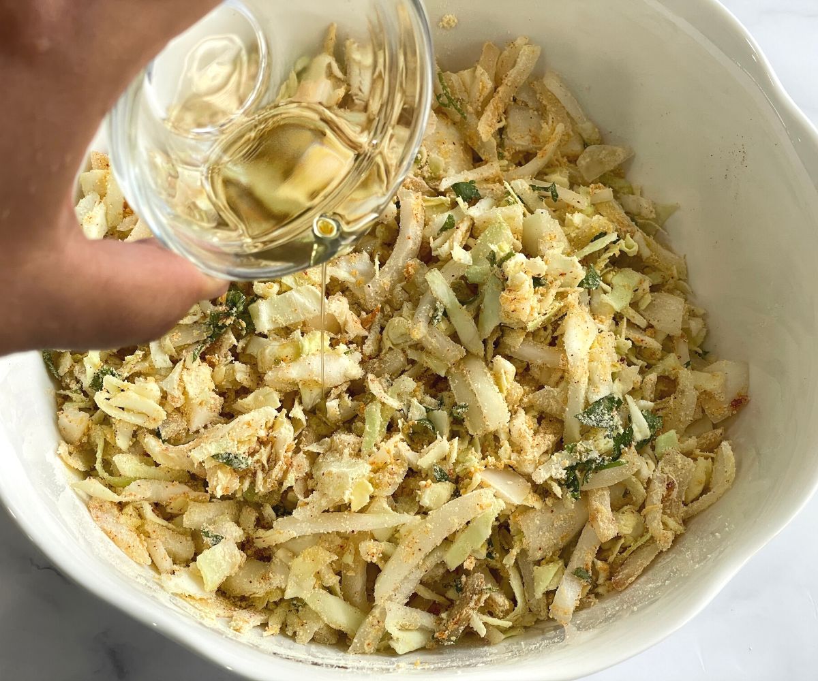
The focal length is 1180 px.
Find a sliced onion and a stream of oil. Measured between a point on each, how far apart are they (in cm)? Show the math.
Sliced onion: at (328, 525), depth ≈ 36.6 cm
Stream of oil: at (322, 325), depth ≈ 38.7 cm
Difference in the image plane ≈ 6.3 cm
Depth difference = 38.7 - 36.6 = 2.1 cm
Distance = sqrt(difference in the image plane^2 + depth difference^2) = sqrt(6.3^2 + 2.1^2) = 6.6 cm
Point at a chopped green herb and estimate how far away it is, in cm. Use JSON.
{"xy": [229, 317], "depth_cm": 39.0}
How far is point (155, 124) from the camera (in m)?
0.35
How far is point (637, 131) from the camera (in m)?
0.42
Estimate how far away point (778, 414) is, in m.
0.38
